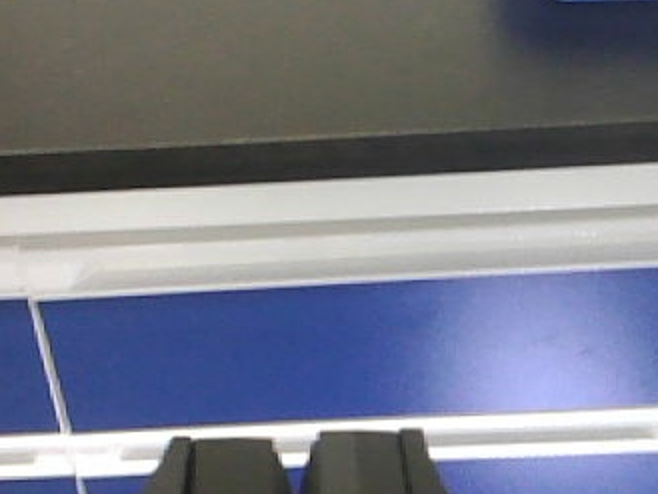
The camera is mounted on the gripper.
Please report the distance between the lens and the spot at pixel column 593, row 79. Give it in centimeters. No need to be exact. Just the number.

48

Can you tell how far the spot at pixel column 405, row 441 is from the camera in centimeters? No need to be exact. Just the number.

12

How far away does the spot at pixel column 263, row 49 sit from the point where this was shot in centimeters? No need to be exact. Just the number.

53

Guess how far the spot at pixel column 345, row 205 is from the lens. Give it in centimeters. No need to be exact. Just the number.

49

